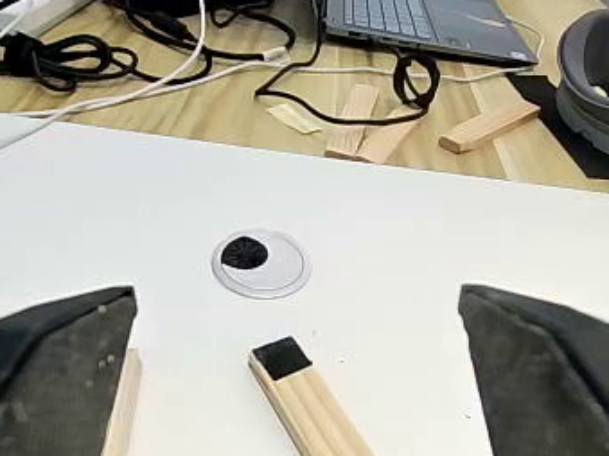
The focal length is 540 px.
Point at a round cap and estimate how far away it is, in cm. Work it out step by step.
Position in the image: (259, 263)
Opposite edges: (212, 263), (309, 263)
Apparent size = 309 − 212 = 97 px
Actual size ≈ 5.5 cm
Distance from the camera = focal length × actual size / apparent size = 540 × 5.5 / 97 = 30.6 cm
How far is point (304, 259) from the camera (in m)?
0.32
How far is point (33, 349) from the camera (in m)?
0.07
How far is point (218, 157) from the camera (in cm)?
38.4
